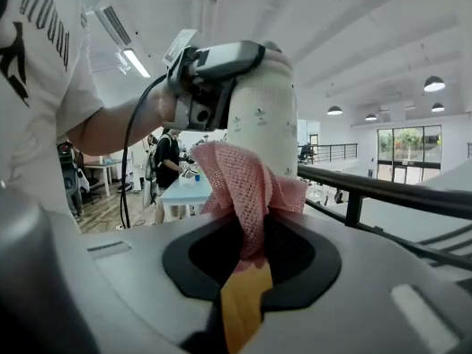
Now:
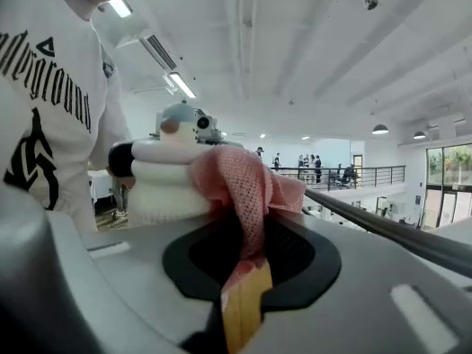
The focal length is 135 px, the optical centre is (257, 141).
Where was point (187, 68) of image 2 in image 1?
[142, 44]
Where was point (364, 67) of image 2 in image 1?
[323, 52]
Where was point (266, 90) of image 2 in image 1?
hidden
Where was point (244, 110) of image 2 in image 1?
hidden
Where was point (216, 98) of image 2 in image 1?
hidden
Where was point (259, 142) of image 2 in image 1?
hidden
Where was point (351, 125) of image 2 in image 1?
[307, 106]
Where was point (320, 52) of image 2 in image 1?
[282, 34]
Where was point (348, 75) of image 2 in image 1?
[307, 58]
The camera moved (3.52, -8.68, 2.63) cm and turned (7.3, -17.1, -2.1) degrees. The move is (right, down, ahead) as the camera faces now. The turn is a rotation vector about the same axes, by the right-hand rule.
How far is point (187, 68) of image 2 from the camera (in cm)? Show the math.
Match in image 1: (142, 44)
Lens distortion: too large to triangulate
Depth: about 318.2 cm
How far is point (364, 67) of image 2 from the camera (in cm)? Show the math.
Match in image 1: (323, 52)
Lens distortion: too large to triangulate
Depth: about 281.7 cm
